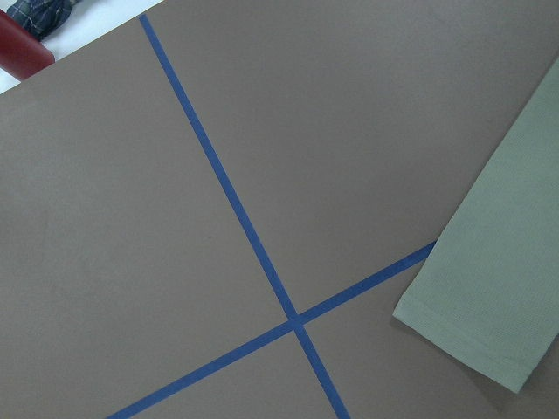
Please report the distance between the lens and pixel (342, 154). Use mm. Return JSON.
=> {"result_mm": 409}
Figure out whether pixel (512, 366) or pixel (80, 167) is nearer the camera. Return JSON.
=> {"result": "pixel (512, 366)"}
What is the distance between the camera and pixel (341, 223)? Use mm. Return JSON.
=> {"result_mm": 394}
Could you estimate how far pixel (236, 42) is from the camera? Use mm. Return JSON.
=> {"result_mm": 455}
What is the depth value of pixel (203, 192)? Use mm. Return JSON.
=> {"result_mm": 422}
